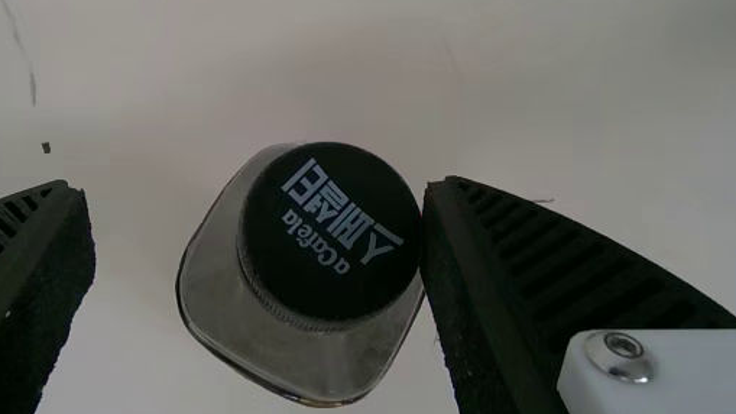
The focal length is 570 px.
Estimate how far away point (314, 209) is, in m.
0.112
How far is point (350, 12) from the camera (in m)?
0.333
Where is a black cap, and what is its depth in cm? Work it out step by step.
Pixel: (328, 236)
Edges: (328, 144), (328, 329)
Span in the image = 329 - 144 = 185 px
True span ≈ 3.7 cm
Depth = focal length * true span / span in the image = 570 * 3.7 / 185 = 11.4 cm
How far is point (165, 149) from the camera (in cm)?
29.3
